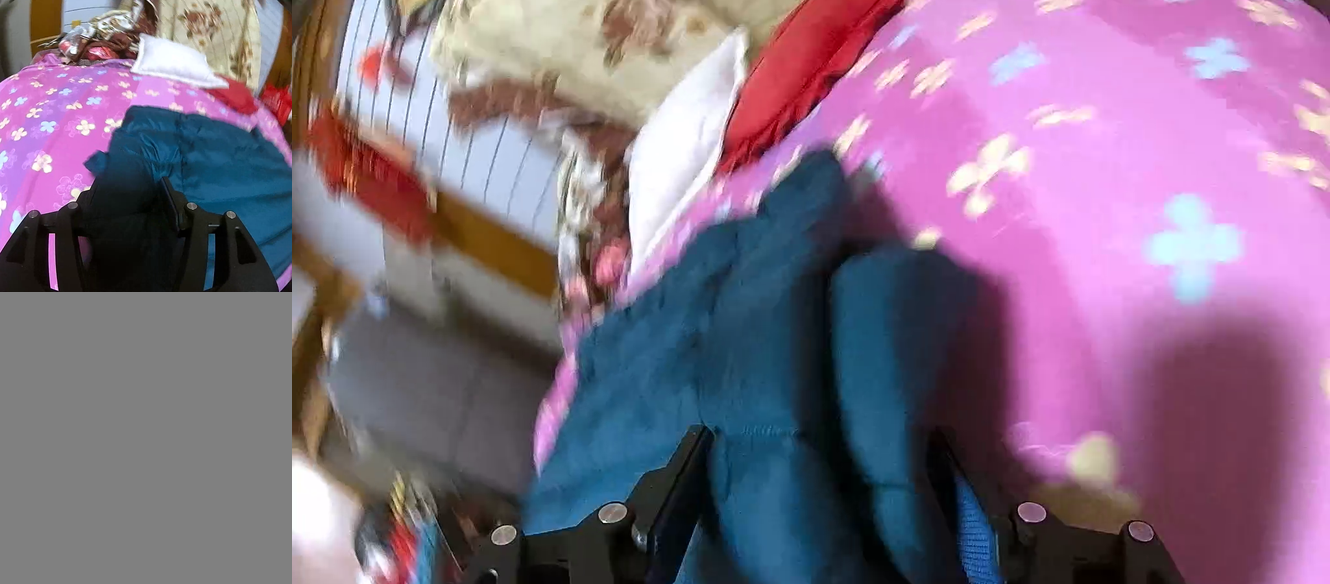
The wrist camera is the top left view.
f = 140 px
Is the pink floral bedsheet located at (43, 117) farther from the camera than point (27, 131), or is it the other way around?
pink floral bedsheet located at (43, 117)

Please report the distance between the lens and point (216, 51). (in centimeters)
68.8

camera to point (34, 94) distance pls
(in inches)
11.2

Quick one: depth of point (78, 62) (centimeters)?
54.6

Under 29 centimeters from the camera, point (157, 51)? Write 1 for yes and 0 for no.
0

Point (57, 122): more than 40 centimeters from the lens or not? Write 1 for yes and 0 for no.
0

